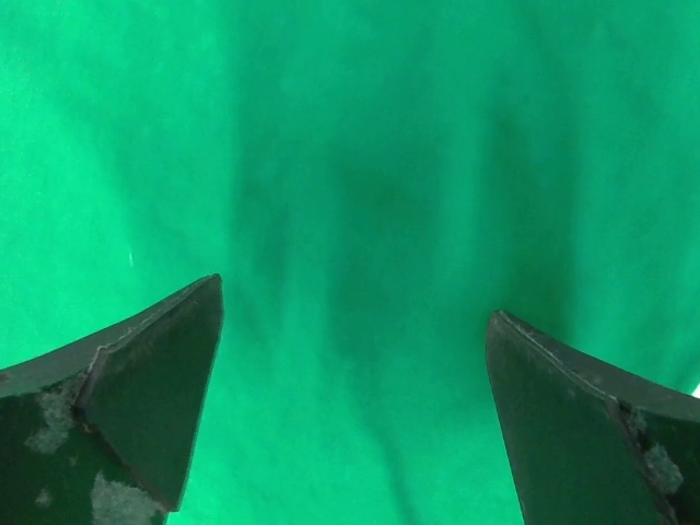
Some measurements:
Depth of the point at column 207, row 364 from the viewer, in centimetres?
13.7 cm
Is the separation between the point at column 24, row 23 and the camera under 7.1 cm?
no
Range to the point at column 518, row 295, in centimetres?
14.6 cm
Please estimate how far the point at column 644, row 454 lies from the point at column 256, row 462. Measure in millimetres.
153 mm
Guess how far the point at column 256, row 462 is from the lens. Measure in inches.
7.3 in
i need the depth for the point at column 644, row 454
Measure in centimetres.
6.5 cm
